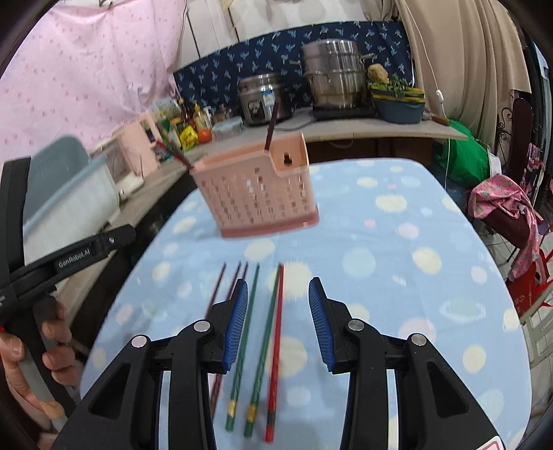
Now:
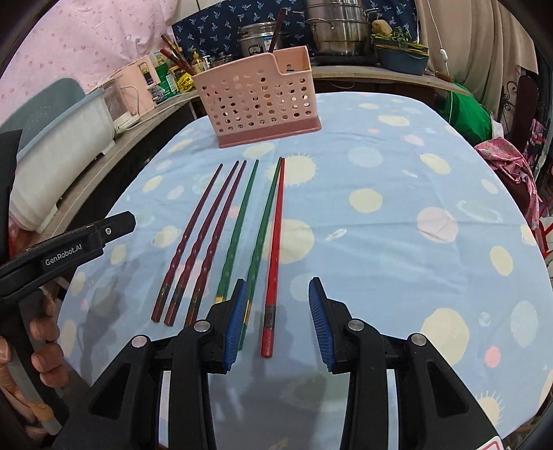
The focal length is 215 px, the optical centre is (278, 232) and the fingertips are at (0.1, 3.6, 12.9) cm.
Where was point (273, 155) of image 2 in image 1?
[273, 259]
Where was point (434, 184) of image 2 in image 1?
[421, 289]
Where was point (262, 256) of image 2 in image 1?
[265, 372]
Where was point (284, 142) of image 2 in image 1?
[283, 242]
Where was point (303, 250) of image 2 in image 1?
[298, 366]
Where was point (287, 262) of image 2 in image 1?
[285, 375]
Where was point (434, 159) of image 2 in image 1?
[426, 255]
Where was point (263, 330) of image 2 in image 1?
[266, 426]
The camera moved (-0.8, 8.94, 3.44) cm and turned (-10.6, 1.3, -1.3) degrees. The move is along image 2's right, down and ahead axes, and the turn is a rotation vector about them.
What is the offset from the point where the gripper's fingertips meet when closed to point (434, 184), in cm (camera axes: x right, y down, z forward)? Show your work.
Same point in image 1: (421, 289)
Lens distortion: too large to triangulate
Depth by eye ≈ 19.5 cm
Right of the camera ≈ 18.2 cm
Down from the camera ≈ -5.6 cm
Offset = (right, down, depth) − fingertips = (18.2, -5.6, 19.5) − (0.1, 3.6, 12.9) = (18.1, -9.2, 6.6) cm
Between the fingers? no
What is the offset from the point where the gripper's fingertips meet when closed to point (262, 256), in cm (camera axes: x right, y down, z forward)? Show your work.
Same point in image 1: (265, 372)
Lens distortion: too large to triangulate
Depth by eye ≈ 18.7 cm
Right of the camera = (x − centre x) × depth / focal length = (262 − 278) × 18.7 / 215 = -1.4 cm
Down from the camera = (y − centre y) × depth / focal length = (256 − 232) × 18.7 / 215 = 2.1 cm
Offset = (right, down, depth) − fingertips = (-1.4, 2.1, 18.7) − (0.1, 3.6, 12.9) = (-1.5, -1.5, 5.8) cm
Between the fingers? no
